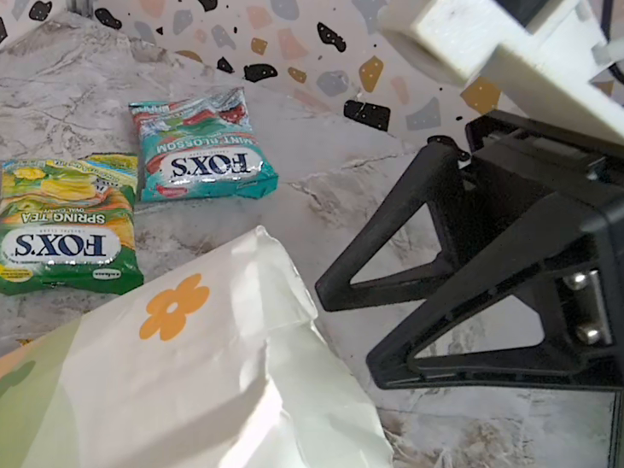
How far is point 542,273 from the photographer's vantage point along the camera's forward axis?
21.4 cm

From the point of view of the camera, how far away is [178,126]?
587mm

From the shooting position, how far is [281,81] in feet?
2.618

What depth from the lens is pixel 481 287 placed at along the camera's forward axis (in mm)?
216

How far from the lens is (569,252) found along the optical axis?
8.47 inches

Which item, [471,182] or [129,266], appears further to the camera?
[129,266]

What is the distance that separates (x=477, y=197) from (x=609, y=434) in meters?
0.309

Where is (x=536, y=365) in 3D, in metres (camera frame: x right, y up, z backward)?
(0.073, -0.044, -0.233)

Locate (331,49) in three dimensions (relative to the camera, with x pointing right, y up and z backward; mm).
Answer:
(14, 210, -755)

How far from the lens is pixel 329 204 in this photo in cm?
60.8

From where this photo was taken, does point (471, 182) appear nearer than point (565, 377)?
No

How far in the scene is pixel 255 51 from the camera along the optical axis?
78.4 cm

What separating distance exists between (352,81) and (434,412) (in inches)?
16.66

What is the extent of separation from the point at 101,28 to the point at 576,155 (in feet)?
2.187

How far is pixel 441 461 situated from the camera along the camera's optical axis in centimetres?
44.6

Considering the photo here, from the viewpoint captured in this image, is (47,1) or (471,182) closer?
(471,182)

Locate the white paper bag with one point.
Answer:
(202, 415)

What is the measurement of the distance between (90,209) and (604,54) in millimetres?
371
